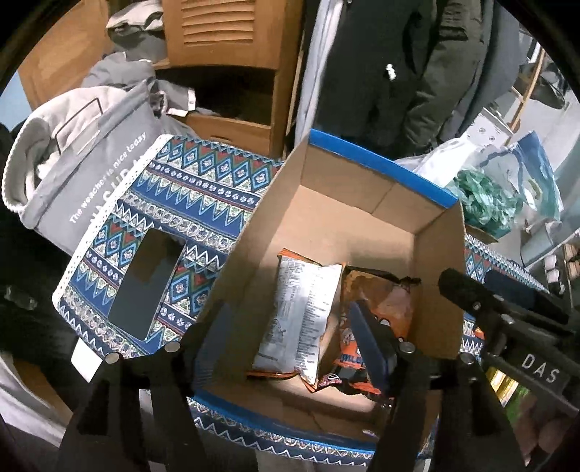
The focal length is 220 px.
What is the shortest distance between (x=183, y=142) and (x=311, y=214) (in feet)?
0.939

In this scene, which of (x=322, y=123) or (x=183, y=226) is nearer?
(x=183, y=226)

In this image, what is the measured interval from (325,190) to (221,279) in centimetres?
22.9

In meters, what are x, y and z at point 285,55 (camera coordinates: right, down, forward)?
(-0.008, -0.511, 0.439)

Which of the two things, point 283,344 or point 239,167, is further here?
point 239,167

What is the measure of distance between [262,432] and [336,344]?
0.469 feet

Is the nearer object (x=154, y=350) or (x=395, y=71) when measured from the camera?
(x=154, y=350)

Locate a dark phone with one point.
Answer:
[145, 284]

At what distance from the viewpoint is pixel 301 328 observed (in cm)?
21.5

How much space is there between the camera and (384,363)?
2.69 inches

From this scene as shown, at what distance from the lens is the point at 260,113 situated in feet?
2.434

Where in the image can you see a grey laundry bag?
[82,174]

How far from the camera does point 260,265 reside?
0.289 meters

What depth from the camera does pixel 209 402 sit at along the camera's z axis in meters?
0.126

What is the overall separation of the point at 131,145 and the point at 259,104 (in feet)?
1.898

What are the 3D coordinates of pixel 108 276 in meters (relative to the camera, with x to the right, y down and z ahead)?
(-0.275, 0.049, 0.253)

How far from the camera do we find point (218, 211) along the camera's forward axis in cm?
32.8

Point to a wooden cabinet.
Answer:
[224,44]

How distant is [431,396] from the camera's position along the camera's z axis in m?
0.143

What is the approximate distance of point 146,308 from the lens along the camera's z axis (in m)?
0.247
